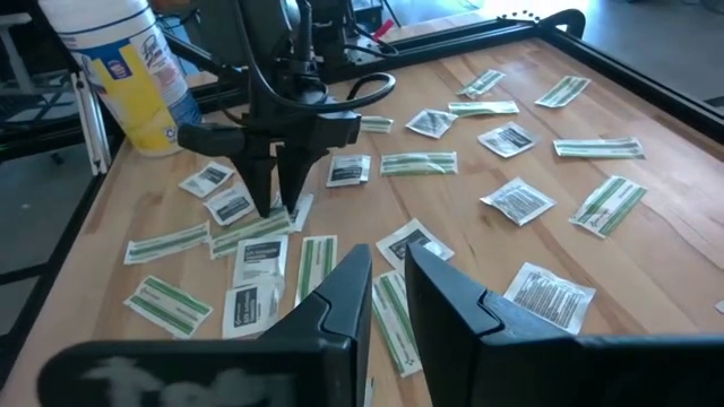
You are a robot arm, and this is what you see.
Were the strip exchanged with an item placed at the very middle of the picture, in which direction, right or left, would the strip be carried?
Answer:
left
Would a gripper starting at the left edge of the image have more or less risk of hitting the white packet located at (522, 202) than one at the right edge?
Answer:
less
If this photo were mirrored left to right, would the white packet located at (522, 202) end up on the left half?
Answer:
yes
